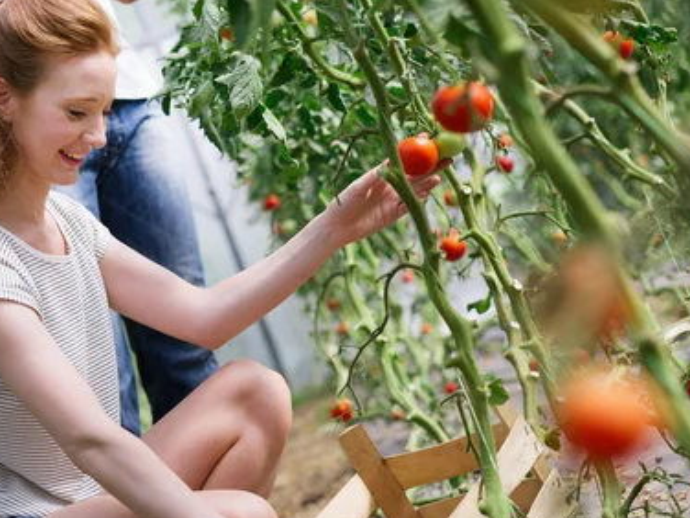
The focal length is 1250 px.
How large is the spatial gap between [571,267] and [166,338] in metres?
1.42

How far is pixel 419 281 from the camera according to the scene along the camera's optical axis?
359 cm

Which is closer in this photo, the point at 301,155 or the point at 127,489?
the point at 127,489

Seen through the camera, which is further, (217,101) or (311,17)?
(311,17)

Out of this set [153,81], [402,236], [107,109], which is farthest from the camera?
[402,236]

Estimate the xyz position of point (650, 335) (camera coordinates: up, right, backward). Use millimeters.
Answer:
(-44, 178, -731)

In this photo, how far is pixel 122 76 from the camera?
2036mm

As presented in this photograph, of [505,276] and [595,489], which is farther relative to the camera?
[595,489]

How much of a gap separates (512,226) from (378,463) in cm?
65

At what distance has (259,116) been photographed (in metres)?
1.62

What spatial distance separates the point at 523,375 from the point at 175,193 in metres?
0.77

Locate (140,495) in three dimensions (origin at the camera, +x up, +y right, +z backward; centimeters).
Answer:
(-25, -22, -132)

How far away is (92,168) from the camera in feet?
6.55

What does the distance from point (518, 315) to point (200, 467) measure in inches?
18.1

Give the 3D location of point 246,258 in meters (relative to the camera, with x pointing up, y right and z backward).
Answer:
(0.00, -0.36, -4.51)

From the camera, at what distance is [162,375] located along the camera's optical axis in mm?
2114

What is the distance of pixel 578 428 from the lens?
81 centimetres

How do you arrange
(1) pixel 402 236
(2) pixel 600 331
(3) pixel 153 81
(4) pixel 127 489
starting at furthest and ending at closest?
(1) pixel 402 236
(3) pixel 153 81
(4) pixel 127 489
(2) pixel 600 331

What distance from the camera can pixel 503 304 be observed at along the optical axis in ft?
5.08

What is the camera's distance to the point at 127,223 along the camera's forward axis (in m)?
2.06

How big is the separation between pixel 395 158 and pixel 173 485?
42 centimetres

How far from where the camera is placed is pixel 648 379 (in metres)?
0.75

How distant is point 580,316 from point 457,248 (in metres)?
0.98
